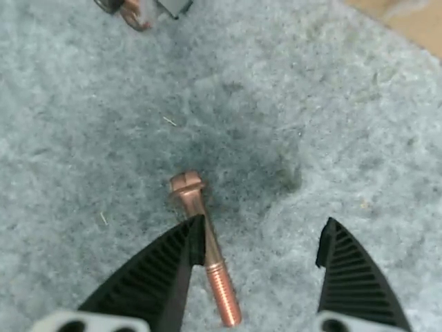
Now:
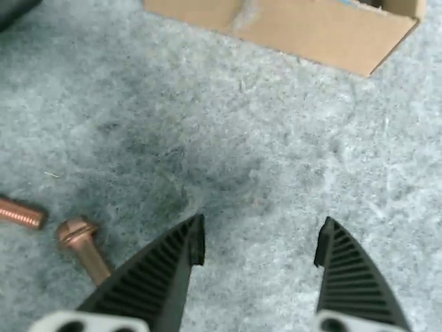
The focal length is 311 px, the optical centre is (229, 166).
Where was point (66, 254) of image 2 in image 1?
[171, 203]
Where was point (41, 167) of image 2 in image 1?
[161, 111]
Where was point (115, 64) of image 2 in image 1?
[251, 23]
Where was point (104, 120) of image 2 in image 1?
[231, 78]
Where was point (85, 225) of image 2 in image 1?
[199, 181]
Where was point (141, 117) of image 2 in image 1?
[267, 85]
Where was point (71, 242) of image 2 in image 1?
[183, 194]
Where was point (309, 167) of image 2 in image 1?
[428, 181]
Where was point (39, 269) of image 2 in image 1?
[143, 210]
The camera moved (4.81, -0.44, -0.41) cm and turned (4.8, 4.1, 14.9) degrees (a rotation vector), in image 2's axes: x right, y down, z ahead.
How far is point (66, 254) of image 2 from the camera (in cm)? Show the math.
Match in image 1: (171, 203)
Lens distortion: small
Without the rotation = (171, 203) rotated by (-4.8, -4.1, -14.9) degrees = (162, 247)
Parallax in x = 162 − 66 = 96 px
Pixels from centre = 162 − 229 = -67 px
Depth = (focal length × move right − pixels from centre × move ahead) / parallax = (311 × 4.81 − (-67) × (-0.41)) / 96 = (1495.91 − 27.47) / 96 = 1468.44 / 96 = 15.3 cm
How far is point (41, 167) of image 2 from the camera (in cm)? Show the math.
Match in image 1: (161, 111)
Lens distortion: small
Without the rotation = (161, 111) rotated by (-4.8, -4.1, -14.9) degrees = (130, 159)
Parallax in x = 130 − 41 = 89 px
Pixels from centre = 130 − 229 = -99 px
Depth = (focal length × move right − pixels from centre × move ahead) / parallax = (311 × 4.81 − (-99) × (-0.41)) / 89 = (1495.91 − 40.59) / 89 = 1455.32 / 89 = 16.4 cm
